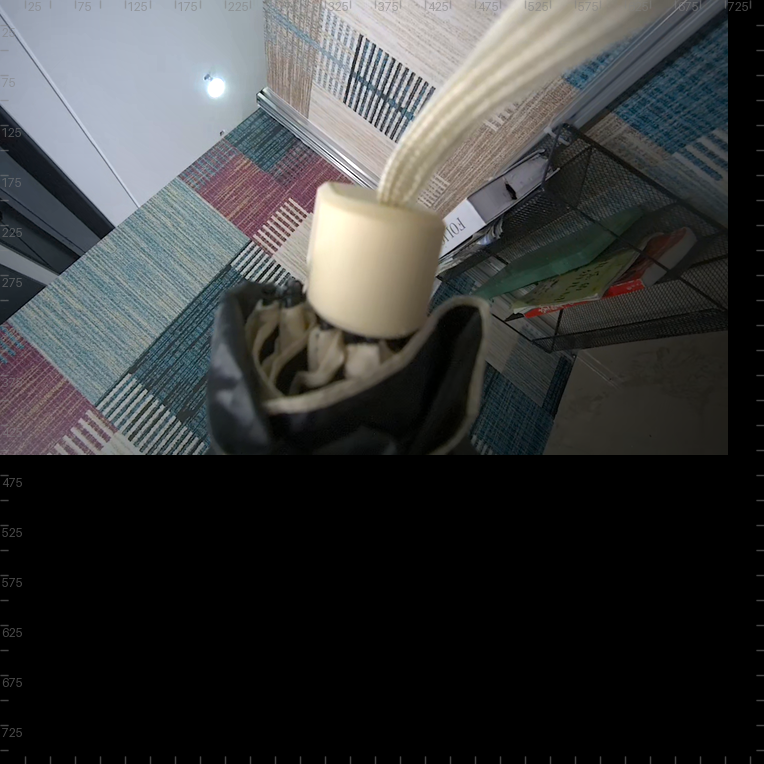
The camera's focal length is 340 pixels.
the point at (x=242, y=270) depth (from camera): 71.9 centimeters
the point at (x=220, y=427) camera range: 6.8 centimeters
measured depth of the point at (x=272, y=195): 80.5 centimeters
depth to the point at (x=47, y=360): 56.1 centimeters
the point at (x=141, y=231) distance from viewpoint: 68.9 centimeters
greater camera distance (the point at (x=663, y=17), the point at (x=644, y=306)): the point at (x=644, y=306)
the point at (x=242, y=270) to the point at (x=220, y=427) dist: 69.3 centimeters
